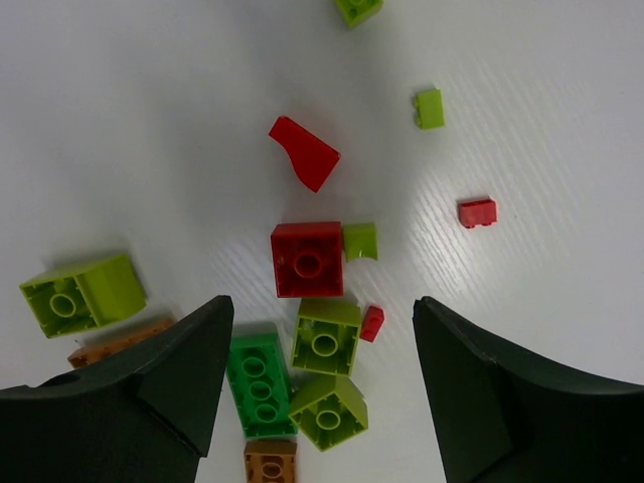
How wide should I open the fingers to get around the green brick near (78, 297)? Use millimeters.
approx. 35 millimeters
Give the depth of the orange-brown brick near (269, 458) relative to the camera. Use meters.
approx. 0.24 meters
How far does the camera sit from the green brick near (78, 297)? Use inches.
approx. 8 inches
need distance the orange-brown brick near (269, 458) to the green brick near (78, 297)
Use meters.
approx. 0.14 meters
